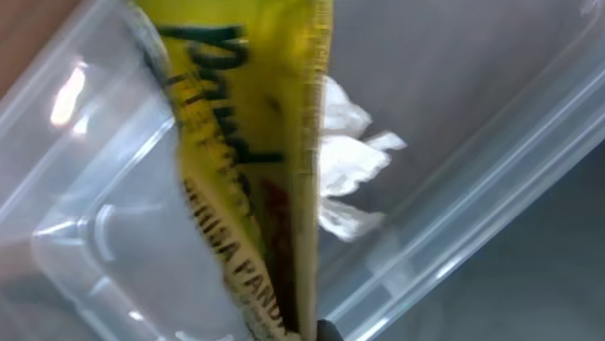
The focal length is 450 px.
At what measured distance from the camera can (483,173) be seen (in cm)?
22.7

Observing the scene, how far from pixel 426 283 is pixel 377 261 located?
0.028 m

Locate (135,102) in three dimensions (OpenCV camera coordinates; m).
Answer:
(-0.091, -0.037, 0.242)

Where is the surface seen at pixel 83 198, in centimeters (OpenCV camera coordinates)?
(-12.3, 1.6, 24.5)

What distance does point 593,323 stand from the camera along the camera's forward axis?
22.3 centimetres

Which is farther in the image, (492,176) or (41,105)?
(41,105)

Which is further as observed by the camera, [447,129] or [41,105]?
[41,105]

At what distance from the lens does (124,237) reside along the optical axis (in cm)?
24.5

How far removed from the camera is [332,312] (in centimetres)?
23.6

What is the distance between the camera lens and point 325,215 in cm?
22.7

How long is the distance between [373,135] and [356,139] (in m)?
0.010

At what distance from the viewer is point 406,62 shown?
23.0 cm

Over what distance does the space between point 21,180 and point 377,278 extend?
0.684 ft

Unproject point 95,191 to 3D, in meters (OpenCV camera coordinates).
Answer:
(-0.115, 0.012, 0.243)

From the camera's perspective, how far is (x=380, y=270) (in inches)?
9.18

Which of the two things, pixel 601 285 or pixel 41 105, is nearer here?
pixel 601 285

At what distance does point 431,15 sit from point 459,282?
136 mm

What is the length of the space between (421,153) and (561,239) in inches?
3.22

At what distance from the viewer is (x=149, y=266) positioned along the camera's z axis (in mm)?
243

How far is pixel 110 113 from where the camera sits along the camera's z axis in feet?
0.804

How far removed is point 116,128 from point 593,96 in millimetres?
245
